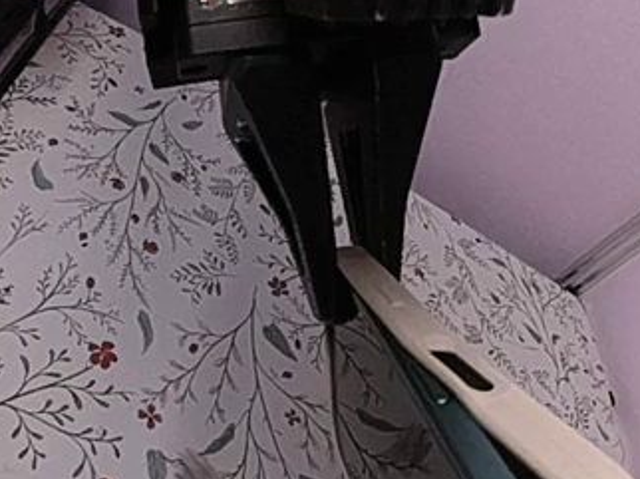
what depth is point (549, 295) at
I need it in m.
0.788
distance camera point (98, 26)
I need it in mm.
581
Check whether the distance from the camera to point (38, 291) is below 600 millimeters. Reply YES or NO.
YES.
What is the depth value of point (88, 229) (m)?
0.432
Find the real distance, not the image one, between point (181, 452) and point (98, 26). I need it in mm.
401
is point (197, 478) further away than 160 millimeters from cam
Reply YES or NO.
YES.
